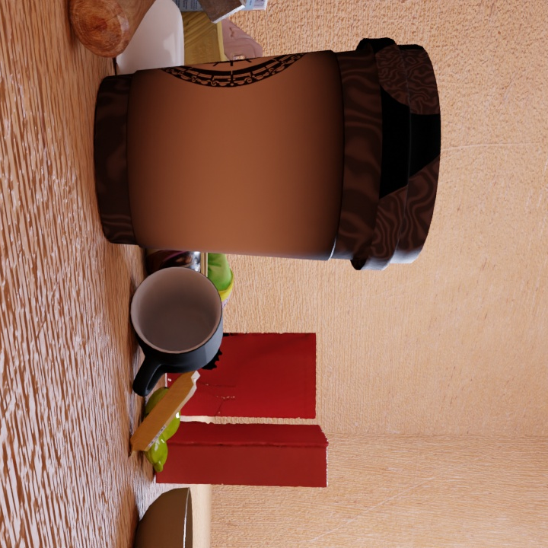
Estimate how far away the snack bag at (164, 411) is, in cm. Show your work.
Edge pixels: (197, 370), (132, 451)
Real size ~ 9.7 cm
Size in the image = sqrt((197 - 132)**2 + (451 - 370)**2) = 104 px
Focal length ~ 700 px
Depth = focal length * real size / size in the image = 700 * 9.7 / 104 = 65.3 cm
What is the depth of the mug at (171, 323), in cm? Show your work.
Edge pixels: (150, 274), (149, 393)
Real size ~ 11.5 cm
Size in the image = sqrt((150 - 149)**2 + (393 - 274)**2) = 119 px
Depth = focal length * real size / size in the image = 700 * 11.5 / 119 = 67.6 cm
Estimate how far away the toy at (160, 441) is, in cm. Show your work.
Edge pixels: (161, 387), (160, 472)
Real size ~ 9.0 cm
Size in the image = sqrt((161 - 160)**2 + (472 - 387)**2) = 85 px
Depth = focal length * real size / size in the image = 700 * 9.0 / 85 = 74.1 cm
